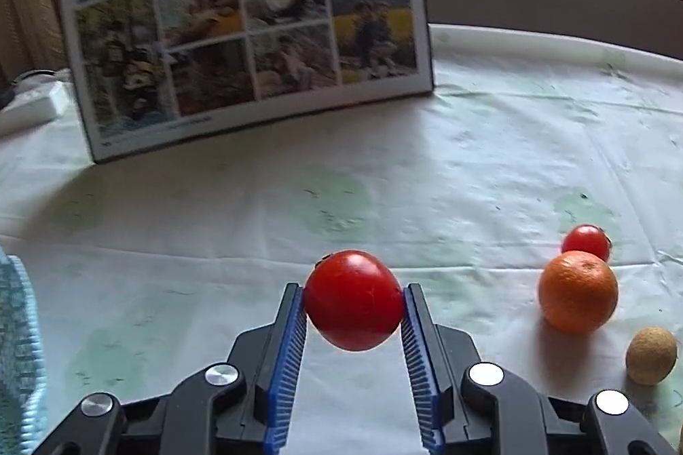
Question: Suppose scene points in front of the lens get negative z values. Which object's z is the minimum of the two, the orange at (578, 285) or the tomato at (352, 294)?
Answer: the orange

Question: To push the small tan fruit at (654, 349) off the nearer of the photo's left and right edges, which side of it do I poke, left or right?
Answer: left

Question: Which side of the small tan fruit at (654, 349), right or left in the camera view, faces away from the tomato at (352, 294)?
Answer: right

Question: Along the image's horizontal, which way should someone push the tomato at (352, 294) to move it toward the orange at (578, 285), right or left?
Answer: right

